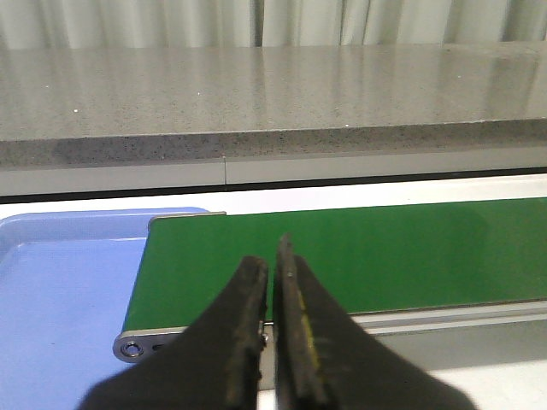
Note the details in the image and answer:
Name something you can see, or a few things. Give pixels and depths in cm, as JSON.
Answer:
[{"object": "blue tray", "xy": [60, 283], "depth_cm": 44.3}]

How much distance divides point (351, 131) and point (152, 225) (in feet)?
1.030

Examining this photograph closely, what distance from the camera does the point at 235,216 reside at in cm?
43.6

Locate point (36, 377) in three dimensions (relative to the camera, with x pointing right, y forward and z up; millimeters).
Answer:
(-194, 343, -156)

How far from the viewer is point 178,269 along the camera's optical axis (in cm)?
36.5

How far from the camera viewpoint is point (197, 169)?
1.991 ft

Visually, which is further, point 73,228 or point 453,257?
point 73,228

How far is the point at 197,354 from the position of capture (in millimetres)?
69

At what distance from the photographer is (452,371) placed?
0.356m

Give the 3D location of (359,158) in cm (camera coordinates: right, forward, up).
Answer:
(12.6, 61.9, 4.1)

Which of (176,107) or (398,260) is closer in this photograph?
(398,260)

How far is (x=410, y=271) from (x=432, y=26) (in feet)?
3.220

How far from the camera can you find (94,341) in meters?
0.376

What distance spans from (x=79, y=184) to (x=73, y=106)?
155 mm

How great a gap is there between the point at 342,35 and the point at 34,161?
0.847m

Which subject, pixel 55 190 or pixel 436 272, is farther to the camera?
pixel 55 190

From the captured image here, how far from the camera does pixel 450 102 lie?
695 mm

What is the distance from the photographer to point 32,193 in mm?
598
